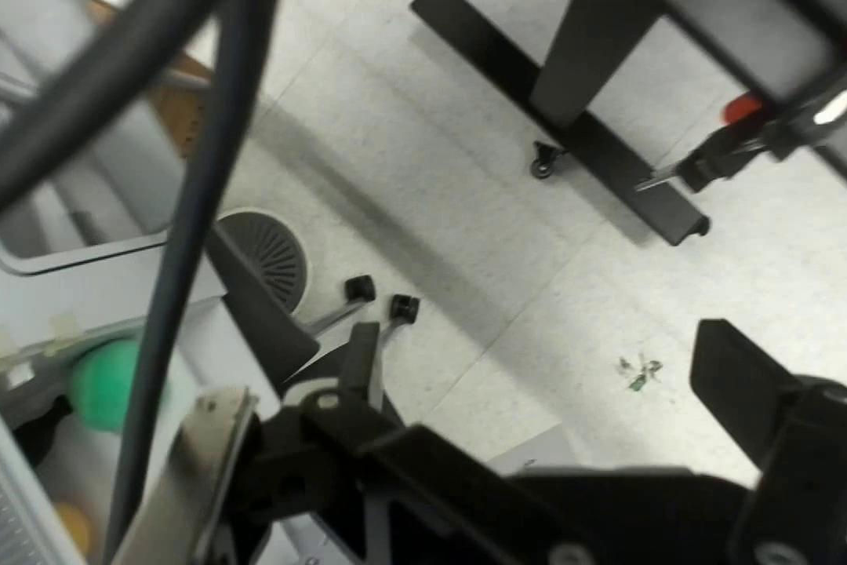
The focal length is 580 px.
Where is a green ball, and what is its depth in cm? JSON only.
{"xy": [103, 369], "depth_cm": 40.6}
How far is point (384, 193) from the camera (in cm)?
108.7
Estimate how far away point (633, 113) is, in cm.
103.6
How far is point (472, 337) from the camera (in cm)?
109.5
